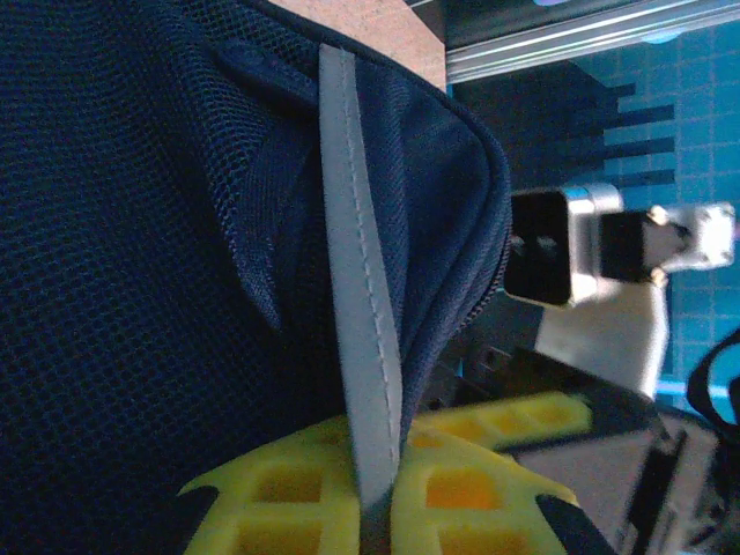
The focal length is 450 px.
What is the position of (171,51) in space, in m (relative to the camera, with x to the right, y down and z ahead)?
(-0.049, -0.055, 0.110)

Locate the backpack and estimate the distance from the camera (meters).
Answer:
(139, 289), 0.100 meters

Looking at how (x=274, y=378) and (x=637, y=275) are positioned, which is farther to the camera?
(x=637, y=275)

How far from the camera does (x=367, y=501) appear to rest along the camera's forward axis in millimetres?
62

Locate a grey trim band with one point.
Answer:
[360, 289]

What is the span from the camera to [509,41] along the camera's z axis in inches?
26.26

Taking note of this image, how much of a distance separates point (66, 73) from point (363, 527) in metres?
0.12

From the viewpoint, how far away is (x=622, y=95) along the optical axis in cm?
63.0

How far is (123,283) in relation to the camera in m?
0.10

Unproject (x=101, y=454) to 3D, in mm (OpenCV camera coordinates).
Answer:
(-52, 34, 86)

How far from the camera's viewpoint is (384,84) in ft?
0.33

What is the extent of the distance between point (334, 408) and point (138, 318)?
0.154ft

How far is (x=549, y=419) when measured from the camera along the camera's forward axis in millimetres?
104

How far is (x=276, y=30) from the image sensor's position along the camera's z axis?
11.6 cm

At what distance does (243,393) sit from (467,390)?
0.384ft

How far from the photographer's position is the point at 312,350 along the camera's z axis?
97 millimetres

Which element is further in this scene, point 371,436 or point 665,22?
point 665,22

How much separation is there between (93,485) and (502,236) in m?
0.10
